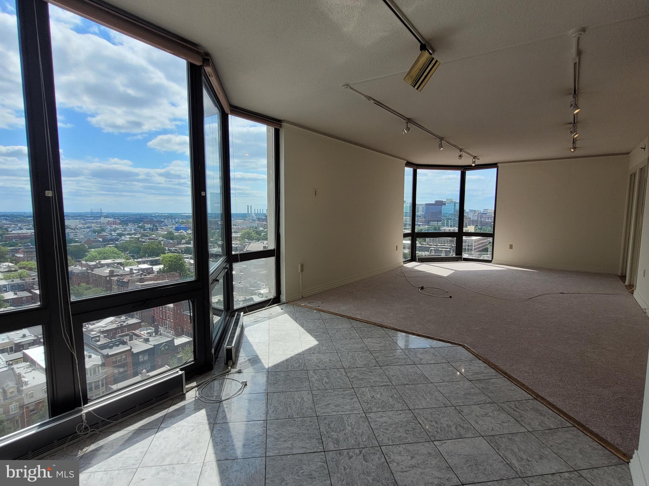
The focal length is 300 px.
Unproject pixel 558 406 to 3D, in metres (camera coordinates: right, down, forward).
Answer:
(1.60, 1.12, 2.07)

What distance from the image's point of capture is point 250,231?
394cm

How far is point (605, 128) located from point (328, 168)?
3913mm

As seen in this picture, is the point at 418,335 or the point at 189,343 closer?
the point at 189,343

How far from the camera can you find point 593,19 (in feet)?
6.08

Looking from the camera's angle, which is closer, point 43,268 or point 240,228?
point 43,268

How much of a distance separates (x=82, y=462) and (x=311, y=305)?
291 cm

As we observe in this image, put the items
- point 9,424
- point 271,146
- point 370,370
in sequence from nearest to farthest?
point 9,424
point 370,370
point 271,146

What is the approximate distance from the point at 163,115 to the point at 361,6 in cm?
152

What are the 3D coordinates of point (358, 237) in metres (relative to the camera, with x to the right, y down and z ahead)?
(0.63, -0.11, 5.67)

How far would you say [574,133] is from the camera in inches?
161

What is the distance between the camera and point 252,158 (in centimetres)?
391

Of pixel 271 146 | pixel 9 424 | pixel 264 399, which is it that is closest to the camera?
pixel 9 424

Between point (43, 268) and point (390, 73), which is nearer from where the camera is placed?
point (43, 268)

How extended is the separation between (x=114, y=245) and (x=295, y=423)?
5.31 ft

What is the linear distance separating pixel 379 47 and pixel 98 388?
9.78 ft

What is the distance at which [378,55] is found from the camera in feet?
7.61

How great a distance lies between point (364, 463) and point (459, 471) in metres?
0.48

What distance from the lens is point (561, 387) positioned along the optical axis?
230 cm

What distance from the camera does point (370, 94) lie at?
3.06 meters

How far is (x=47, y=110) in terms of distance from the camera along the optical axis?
161 centimetres

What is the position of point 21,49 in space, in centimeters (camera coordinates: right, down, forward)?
(-152, -97, 152)

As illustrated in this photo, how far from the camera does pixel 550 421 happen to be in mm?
1929
